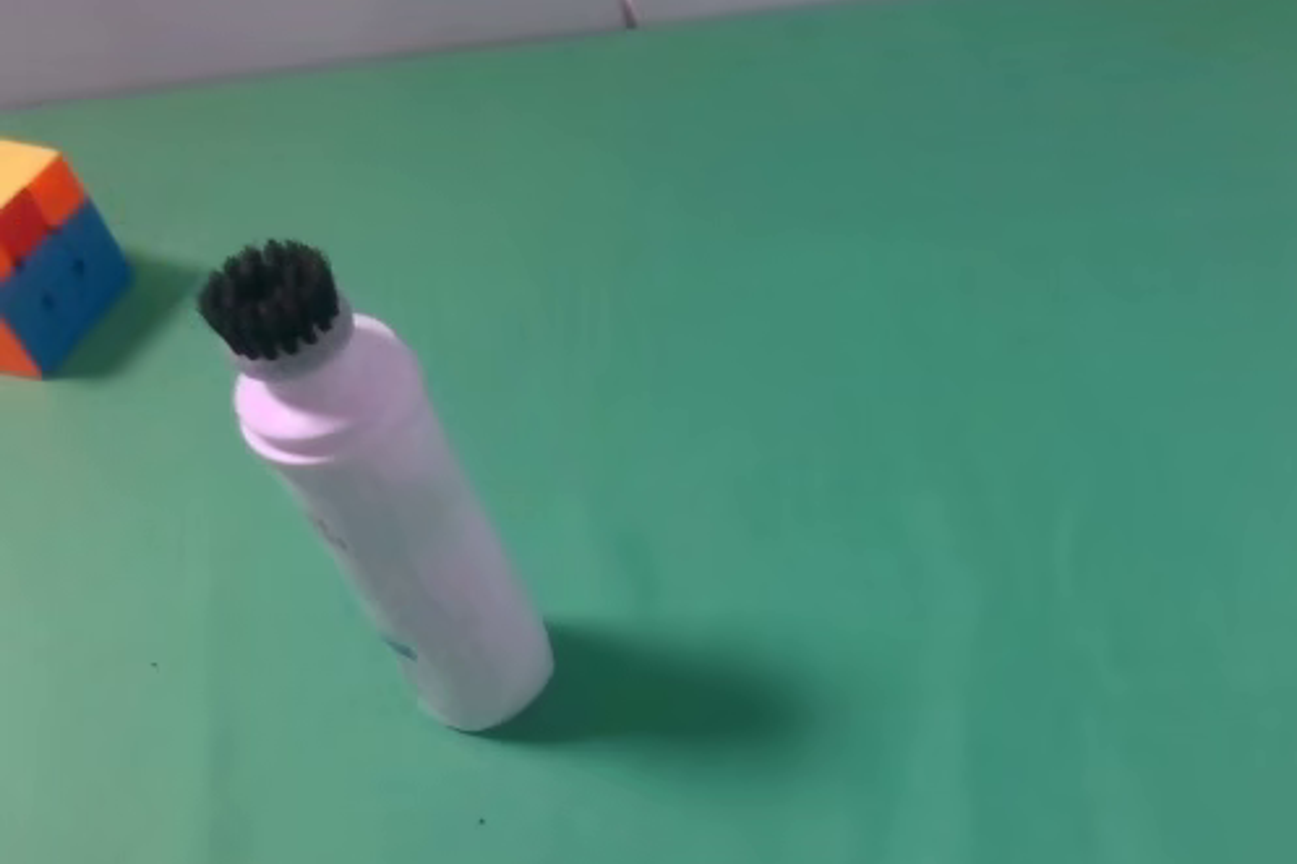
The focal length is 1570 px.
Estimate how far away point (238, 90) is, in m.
0.638
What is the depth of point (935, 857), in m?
0.373
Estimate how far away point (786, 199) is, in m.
0.546
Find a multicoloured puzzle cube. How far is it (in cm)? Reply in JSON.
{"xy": [66, 272], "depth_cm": 53.2}
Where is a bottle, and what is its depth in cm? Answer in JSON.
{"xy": [332, 408], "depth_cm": 33.9}
